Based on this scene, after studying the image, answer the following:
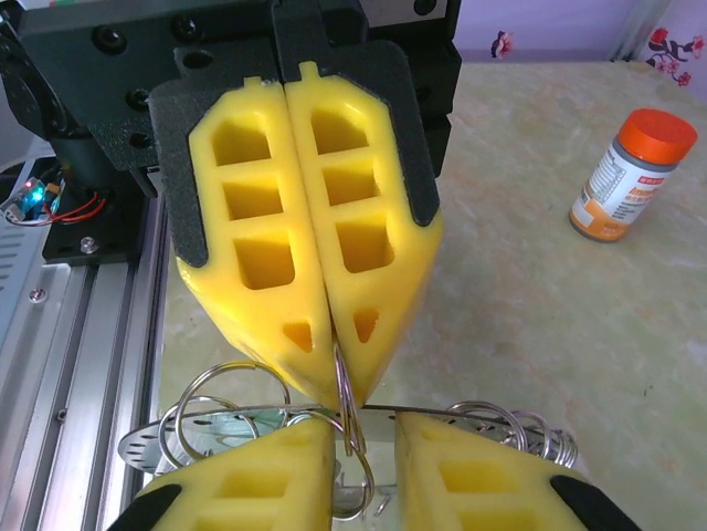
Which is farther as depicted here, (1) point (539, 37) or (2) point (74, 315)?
(1) point (539, 37)

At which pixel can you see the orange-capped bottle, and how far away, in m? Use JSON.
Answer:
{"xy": [632, 175], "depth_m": 0.343}

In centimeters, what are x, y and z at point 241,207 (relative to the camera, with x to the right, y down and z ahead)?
(-2.3, -1.2, 8.5)

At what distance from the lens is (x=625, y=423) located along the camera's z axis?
0.287m

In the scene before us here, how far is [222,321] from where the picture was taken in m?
0.082

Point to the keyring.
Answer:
[346, 401]

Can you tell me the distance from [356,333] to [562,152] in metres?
0.501

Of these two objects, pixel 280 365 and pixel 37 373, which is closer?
pixel 280 365

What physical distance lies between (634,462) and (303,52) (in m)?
0.312

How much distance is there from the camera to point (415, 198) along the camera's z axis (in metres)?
0.083

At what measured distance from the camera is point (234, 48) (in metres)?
0.091

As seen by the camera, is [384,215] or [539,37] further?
[539,37]

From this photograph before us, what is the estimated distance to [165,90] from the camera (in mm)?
84

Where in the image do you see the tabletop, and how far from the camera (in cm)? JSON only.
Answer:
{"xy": [519, 299], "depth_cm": 34.9}

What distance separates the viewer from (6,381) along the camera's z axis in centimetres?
27.2

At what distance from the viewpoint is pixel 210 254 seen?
0.257ft

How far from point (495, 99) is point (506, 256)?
284mm

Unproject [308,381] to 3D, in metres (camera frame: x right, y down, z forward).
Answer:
(-0.009, 0.021, 0.078)

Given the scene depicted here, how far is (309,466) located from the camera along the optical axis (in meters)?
0.069
